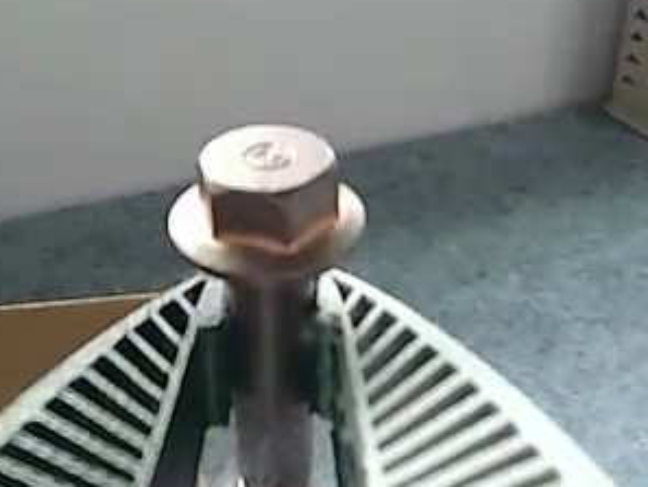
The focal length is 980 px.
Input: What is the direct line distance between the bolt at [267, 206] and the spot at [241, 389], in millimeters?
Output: 28
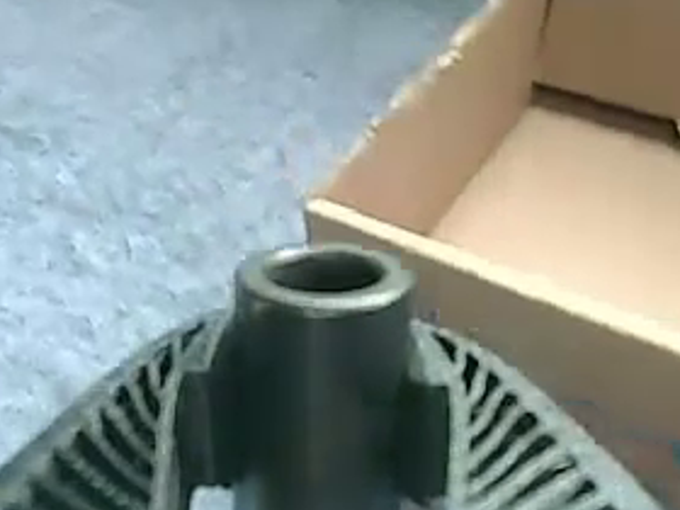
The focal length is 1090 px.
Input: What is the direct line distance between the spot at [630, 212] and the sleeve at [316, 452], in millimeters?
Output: 225
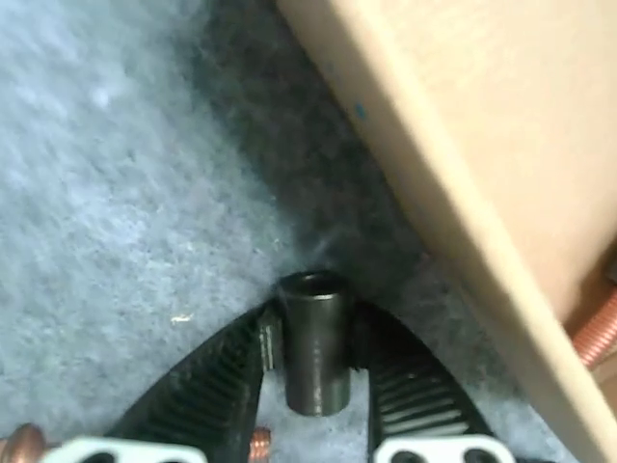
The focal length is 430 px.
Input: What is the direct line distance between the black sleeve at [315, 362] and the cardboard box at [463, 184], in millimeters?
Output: 69
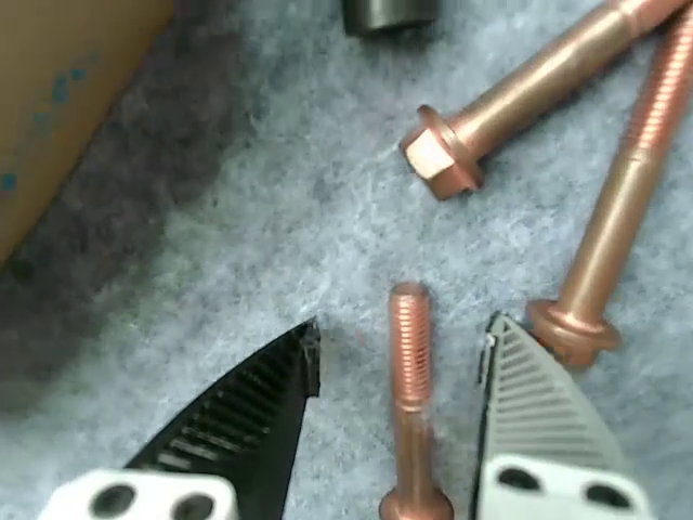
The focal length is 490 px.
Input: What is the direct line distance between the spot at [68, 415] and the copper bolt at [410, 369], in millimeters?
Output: 98
